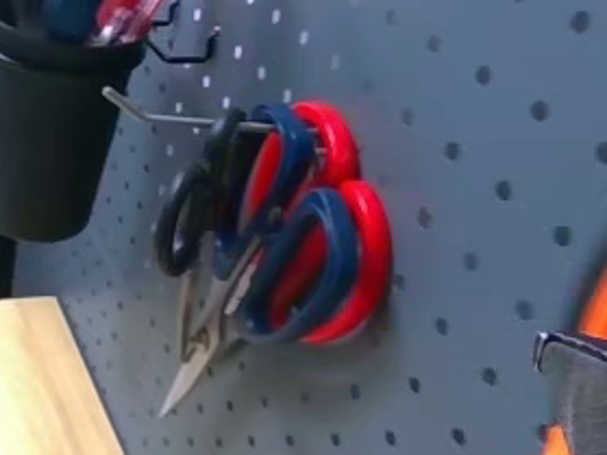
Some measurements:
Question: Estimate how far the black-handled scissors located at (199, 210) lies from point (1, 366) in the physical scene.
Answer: 30.1 cm.

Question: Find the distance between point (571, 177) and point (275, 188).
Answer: 10.9 cm.

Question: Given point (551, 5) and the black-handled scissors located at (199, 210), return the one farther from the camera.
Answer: The black-handled scissors located at (199, 210).

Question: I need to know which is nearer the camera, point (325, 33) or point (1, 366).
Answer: Point (325, 33).

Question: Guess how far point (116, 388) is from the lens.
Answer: 54.3 cm.

